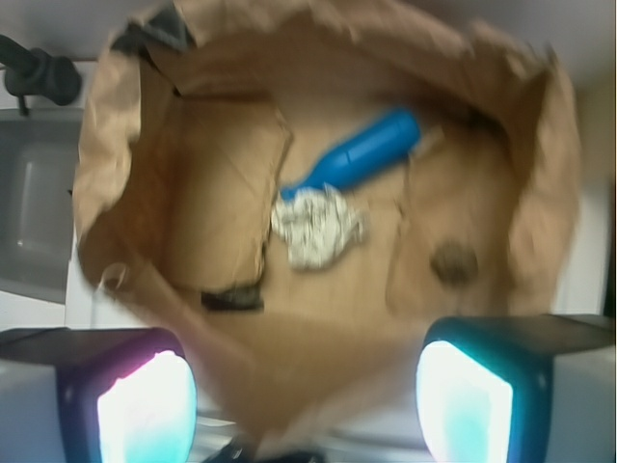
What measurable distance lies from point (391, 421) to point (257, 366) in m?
0.136

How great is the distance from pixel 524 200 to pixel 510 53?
70 mm

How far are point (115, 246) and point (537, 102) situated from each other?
23.1cm

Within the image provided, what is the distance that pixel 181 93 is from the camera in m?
0.254

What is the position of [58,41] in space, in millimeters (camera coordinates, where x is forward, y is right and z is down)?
(271, -220, -182)

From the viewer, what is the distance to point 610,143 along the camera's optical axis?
21.4 centimetres

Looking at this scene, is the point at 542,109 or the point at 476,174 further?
the point at 476,174

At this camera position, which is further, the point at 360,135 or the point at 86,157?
the point at 360,135

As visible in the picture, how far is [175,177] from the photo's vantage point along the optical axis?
0.874 ft

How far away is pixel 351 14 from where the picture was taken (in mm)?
162

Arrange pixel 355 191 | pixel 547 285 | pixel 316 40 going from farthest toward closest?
pixel 355 191
pixel 316 40
pixel 547 285

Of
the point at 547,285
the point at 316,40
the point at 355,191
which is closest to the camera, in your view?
the point at 547,285

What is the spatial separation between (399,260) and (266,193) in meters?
0.119

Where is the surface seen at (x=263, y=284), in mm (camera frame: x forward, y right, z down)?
(260, -24, 39)

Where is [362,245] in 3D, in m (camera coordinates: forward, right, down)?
(0.256, 0.056, 0.008)

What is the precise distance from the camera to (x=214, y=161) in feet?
0.866

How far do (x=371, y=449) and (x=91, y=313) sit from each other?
26.2cm

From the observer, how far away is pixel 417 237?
250 mm

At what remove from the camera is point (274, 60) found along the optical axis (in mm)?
239

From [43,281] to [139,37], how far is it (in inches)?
13.15

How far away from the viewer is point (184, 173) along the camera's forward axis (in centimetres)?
26.6

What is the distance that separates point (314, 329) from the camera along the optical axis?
25.3 centimetres

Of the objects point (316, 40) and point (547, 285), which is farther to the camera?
point (316, 40)
